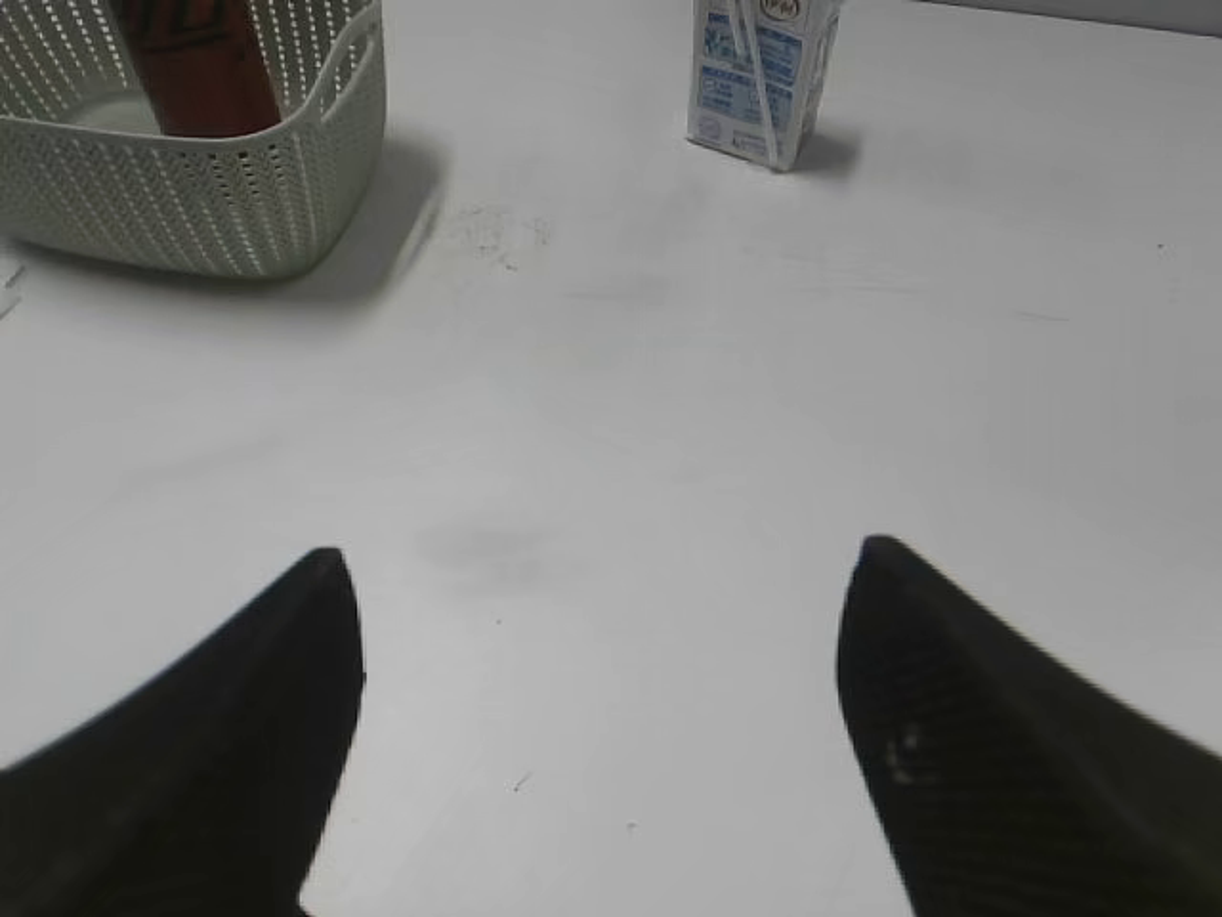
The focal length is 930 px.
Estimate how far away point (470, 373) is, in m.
0.41
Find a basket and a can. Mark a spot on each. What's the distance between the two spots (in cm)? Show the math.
Basket: at (212, 180), depth ≈ 37.5 cm
Can: at (191, 69), depth ≈ 37.8 cm
Offset in the image plane ≈ 4.6 cm
Depth offset = 37.8 − 37.5 = 0.3 cm
Total distance = √(offset in the image plane² + depth offset²) = √(4.6² + 0.3²) = 4.6 cm
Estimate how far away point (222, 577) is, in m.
0.35
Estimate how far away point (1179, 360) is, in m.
0.42
